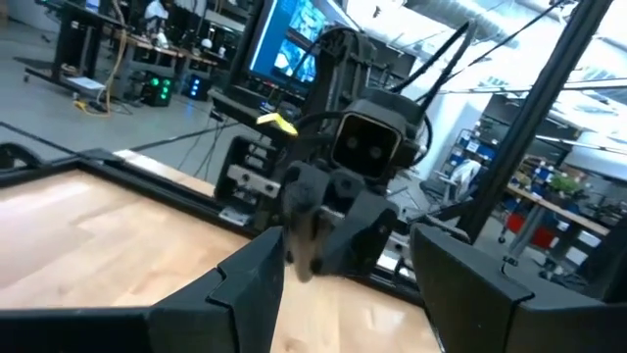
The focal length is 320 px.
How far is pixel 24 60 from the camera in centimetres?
416.0

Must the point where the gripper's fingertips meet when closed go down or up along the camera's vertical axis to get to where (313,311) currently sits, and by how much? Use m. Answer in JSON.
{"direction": "down", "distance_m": 0.184}

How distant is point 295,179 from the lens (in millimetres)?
217

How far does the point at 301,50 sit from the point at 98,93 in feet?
11.370

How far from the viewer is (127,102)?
4351mm

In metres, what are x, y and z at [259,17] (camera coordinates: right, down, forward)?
(-0.200, -0.570, 1.107)

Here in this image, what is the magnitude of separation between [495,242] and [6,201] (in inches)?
212.10

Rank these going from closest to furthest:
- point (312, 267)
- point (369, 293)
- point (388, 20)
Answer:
1. point (312, 267)
2. point (369, 293)
3. point (388, 20)

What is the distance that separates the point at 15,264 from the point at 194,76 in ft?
19.845

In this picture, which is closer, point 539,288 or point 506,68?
point 539,288

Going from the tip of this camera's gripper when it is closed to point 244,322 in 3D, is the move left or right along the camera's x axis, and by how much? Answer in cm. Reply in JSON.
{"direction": "left", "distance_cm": 2.5}

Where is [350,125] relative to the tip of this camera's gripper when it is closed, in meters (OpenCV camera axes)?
(0.015, -0.059, 0.124)

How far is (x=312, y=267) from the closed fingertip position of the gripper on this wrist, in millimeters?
49

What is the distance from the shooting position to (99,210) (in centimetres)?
50.0

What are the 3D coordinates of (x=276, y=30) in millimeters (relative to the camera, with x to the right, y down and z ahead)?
(-144, -542, 1152)

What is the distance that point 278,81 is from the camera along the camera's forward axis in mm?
1293

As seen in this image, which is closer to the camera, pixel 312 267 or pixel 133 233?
pixel 312 267

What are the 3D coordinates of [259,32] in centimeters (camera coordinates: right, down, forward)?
(-20.1, -51.7, 111.4)

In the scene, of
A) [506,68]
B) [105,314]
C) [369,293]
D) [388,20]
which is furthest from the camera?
[388,20]

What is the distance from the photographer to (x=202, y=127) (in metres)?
4.723

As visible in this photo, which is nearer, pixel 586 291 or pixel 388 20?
pixel 586 291

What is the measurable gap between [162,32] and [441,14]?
4.201m

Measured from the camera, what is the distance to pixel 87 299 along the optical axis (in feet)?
1.134

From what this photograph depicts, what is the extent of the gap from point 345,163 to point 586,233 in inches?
189.31

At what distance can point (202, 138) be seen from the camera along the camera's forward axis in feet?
13.737

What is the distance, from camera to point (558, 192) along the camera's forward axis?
4.318 metres

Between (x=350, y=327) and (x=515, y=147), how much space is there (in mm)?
409
